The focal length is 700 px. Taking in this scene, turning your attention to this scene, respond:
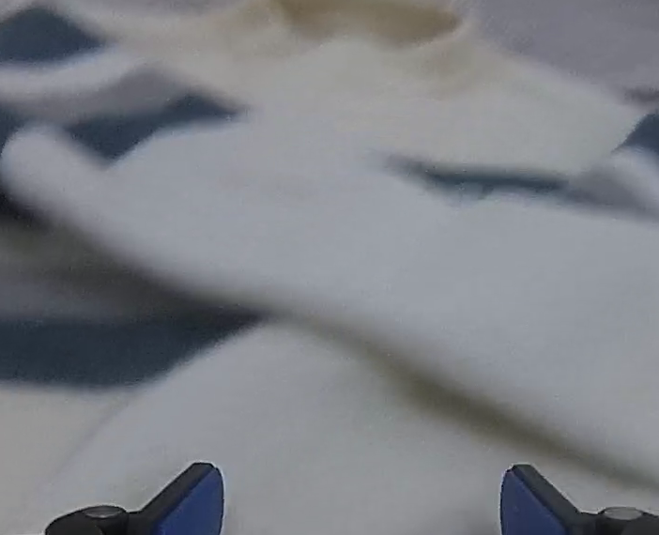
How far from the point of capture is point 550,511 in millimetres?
109

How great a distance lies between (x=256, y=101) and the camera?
0.408 m

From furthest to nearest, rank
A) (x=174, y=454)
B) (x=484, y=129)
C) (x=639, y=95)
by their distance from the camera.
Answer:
1. (x=639, y=95)
2. (x=484, y=129)
3. (x=174, y=454)

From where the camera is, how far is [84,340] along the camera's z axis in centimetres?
22.9

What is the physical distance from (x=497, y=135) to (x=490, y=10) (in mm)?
220

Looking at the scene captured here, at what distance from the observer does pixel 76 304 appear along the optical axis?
0.240m

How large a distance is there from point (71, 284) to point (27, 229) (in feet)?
0.129

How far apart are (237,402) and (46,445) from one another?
6.1 centimetres

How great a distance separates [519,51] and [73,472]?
50.3 cm

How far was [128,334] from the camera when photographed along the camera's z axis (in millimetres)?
233

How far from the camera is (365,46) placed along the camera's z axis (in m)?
0.468

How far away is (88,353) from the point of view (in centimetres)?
22.5

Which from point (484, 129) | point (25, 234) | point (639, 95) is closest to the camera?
point (25, 234)

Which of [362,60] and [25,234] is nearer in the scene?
[25,234]

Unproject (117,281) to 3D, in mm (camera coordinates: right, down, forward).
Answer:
(-78, 4, 250)

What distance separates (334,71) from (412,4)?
3.54 inches

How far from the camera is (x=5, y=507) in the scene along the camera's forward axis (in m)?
0.179

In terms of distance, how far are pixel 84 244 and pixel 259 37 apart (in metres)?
0.257

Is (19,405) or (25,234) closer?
(19,405)

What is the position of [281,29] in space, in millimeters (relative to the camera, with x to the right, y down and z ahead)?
(-35, -166, 470)

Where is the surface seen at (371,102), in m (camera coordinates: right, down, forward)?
(0.025, -0.102, 0.425)

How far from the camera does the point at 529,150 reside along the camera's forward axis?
1.303ft
